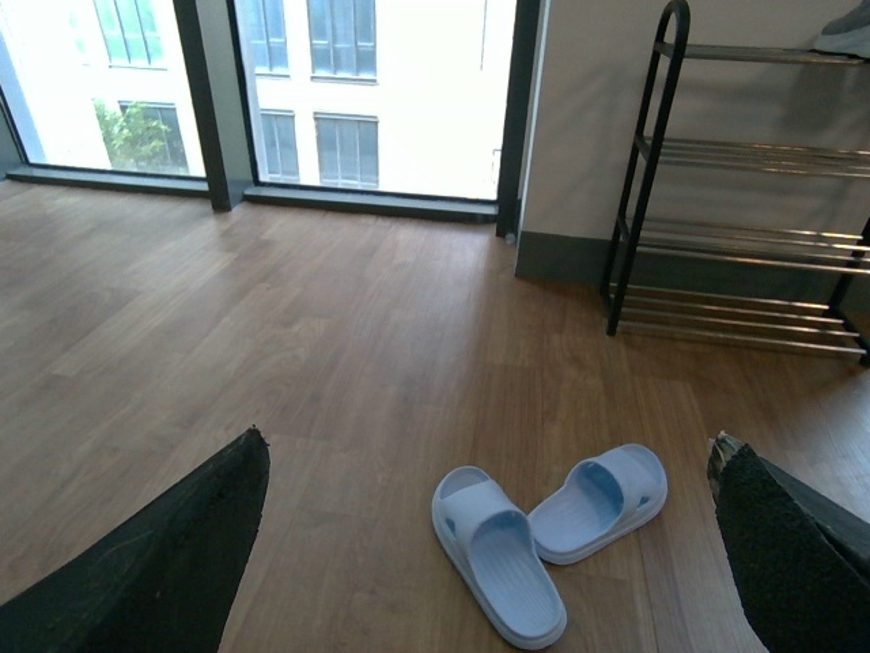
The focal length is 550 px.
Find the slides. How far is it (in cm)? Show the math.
Location: (495, 555)
Edge pixels: (465, 581), (533, 538)
Span in pixels = √((533 - 465)² + (581 - 538)²) = 80 px
Actual span ≈ 9.5 cm
Distance from the camera = focal length × actual span / span in pixels = 550 × 9.5 / 80 = 65.3 cm
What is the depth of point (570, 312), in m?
1.163
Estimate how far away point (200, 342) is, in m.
1.041
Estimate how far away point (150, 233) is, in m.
1.499
